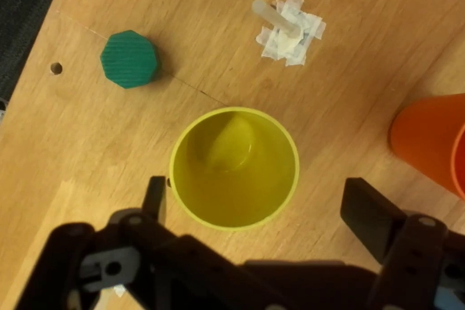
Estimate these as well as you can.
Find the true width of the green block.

3.8 cm.

